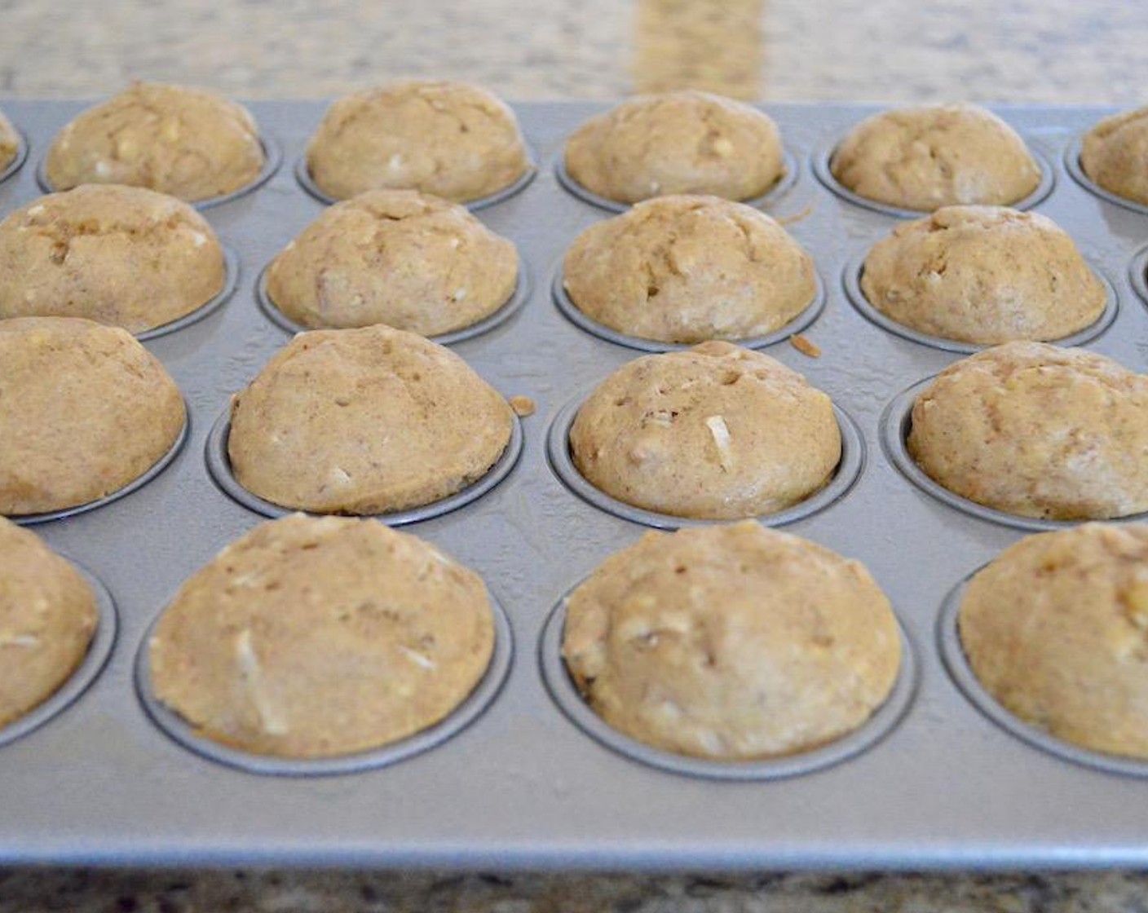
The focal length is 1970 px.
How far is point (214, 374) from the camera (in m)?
0.325
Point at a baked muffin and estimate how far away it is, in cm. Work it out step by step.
Location: (320, 639)
Edge pixels: (148, 659), (492, 618)
Span in pixels = √((492 − 148)² + (659 − 618)²) = 346 px
True span ≈ 4.5 cm
Distance = focal length × true span ÷ span in pixels = 1970 × 4.5 ÷ 346 = 25.6 cm
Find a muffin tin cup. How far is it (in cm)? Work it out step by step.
Location: (332, 761)
Edge pixels: (166, 734), (490, 703)
Span in pixels = √((490 − 166)² + (734 − 703)²) = 325 px
True span ≈ 4.1 cm
Distance = focal length × true span ÷ span in pixels = 1970 × 4.1 ÷ 325 = 24.9 cm
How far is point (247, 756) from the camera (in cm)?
24.7
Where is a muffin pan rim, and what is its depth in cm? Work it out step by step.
Location: (725, 767)
Edge pixels: (552, 699), (889, 733)
Span in pixels = √((889 − 552)² + (733 − 699)²) = 339 px
True span ≈ 4.3 cm
Distance = focal length × true span ÷ span in pixels = 1970 × 4.3 ÷ 339 = 25.0 cm
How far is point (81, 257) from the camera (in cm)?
33.3
